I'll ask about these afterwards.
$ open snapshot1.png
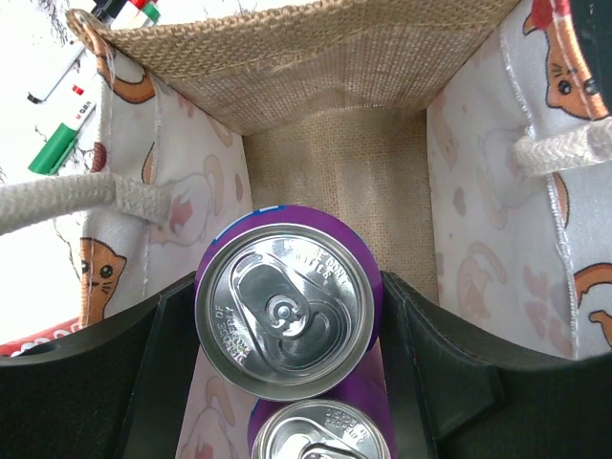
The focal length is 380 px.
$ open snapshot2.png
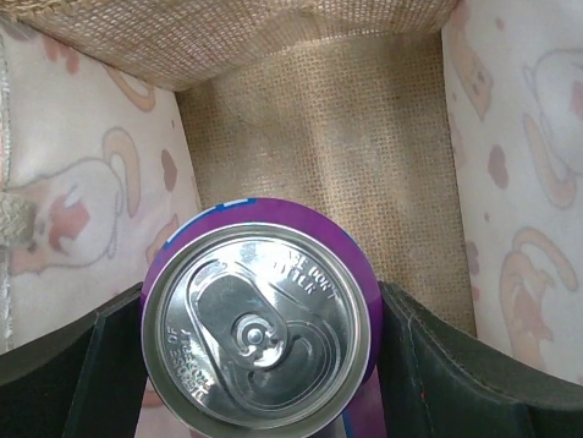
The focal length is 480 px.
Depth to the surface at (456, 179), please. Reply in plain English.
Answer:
Depth: 21.4 cm.
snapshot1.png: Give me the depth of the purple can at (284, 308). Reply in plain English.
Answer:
11.2 cm from the camera.
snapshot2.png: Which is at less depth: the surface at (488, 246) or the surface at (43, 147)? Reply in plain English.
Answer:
Should be the surface at (43, 147).
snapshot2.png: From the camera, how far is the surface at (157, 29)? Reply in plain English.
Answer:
Maybe 13.6 cm.
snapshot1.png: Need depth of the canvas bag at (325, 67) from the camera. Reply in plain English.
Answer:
Roughly 14.7 cm.
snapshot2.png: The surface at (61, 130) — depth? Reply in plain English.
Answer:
Roughly 12.2 cm from the viewpoint.
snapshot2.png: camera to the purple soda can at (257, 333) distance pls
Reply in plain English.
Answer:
Somewhere near 10.9 cm.
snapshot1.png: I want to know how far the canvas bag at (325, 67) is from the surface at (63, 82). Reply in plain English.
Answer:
Close to 21.8 cm.
